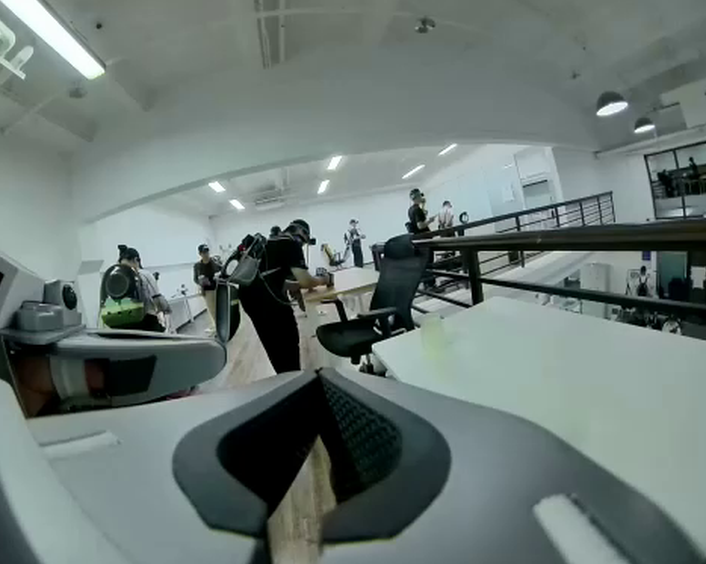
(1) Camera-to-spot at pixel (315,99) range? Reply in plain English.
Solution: Roughly 2.12 meters from the viewpoint.
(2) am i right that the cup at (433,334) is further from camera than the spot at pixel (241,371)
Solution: no
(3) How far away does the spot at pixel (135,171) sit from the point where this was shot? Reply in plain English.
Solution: Around 1.73 meters.
